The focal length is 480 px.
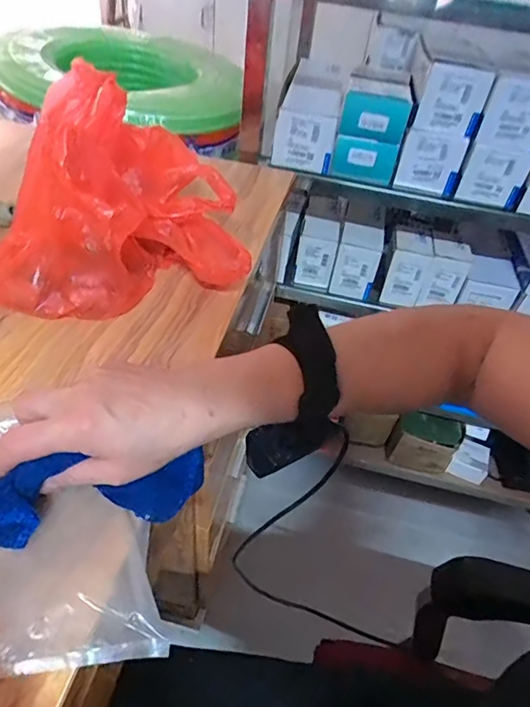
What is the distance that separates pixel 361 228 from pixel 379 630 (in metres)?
0.78

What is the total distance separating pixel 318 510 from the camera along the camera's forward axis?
1.10m

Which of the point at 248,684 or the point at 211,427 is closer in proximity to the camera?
the point at 211,427

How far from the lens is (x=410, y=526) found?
1125 millimetres

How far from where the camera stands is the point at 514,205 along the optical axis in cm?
70.6

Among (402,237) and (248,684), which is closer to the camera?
(248,684)

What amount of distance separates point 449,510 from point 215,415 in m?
1.04

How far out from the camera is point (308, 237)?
2.684 feet

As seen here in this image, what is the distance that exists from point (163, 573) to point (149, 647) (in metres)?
0.57

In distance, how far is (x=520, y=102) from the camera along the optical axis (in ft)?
2.08

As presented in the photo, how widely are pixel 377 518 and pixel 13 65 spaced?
117.5cm

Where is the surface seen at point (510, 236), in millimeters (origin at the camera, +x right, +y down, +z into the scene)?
(387, -185, 757)

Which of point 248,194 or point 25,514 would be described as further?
point 248,194

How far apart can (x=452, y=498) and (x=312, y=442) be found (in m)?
0.96

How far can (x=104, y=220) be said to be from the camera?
0.35 metres

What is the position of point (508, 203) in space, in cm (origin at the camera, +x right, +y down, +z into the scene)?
(35.8, -22.0, 70.6)

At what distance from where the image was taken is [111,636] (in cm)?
23.9

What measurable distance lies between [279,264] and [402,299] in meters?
0.22

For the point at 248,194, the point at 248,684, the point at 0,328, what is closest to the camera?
the point at 0,328

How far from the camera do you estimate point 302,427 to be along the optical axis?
0.32 m

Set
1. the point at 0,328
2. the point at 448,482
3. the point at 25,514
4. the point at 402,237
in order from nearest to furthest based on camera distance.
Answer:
1. the point at 25,514
2. the point at 0,328
3. the point at 402,237
4. the point at 448,482

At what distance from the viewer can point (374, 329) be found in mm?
323

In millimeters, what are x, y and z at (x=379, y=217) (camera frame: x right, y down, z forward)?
(207, -246, 865)
